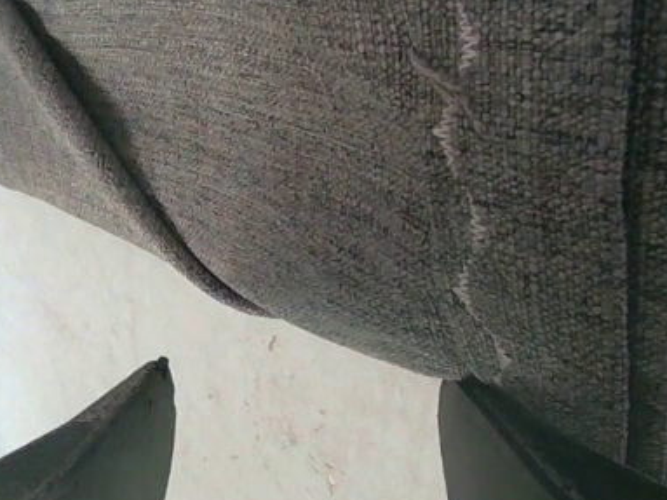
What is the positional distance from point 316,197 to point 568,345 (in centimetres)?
5.0

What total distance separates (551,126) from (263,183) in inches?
2.36

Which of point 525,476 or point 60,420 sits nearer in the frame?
point 525,476

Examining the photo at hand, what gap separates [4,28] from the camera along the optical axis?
0.621 feet

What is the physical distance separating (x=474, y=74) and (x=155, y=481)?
3.26 inches

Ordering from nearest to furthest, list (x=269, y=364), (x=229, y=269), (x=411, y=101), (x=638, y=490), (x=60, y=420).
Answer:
(x=638, y=490) → (x=411, y=101) → (x=229, y=269) → (x=269, y=364) → (x=60, y=420)

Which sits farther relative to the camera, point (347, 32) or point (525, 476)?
point (347, 32)

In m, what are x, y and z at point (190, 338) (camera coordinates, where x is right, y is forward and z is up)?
(-0.042, 0.221, -0.026)

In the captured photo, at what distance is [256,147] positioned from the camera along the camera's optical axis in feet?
0.457

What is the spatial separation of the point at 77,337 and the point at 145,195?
0.131 meters

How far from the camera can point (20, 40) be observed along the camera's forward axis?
0.184 meters

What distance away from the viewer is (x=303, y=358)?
18.3 centimetres

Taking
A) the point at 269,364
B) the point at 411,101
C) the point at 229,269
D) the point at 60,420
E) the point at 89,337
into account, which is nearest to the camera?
the point at 411,101

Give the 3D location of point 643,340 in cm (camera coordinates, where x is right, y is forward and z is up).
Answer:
(4.2, 10.2, -1.2)

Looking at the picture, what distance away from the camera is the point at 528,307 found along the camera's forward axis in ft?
0.364

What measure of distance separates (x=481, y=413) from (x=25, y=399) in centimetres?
29.6

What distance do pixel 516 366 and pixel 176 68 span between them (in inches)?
3.36

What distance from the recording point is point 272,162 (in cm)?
13.8

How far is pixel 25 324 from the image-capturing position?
32.0 centimetres

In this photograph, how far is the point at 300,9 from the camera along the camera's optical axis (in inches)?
4.79

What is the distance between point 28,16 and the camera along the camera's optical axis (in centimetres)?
18.4

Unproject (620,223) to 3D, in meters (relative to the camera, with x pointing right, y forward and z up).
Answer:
(0.036, 0.096, 0.003)
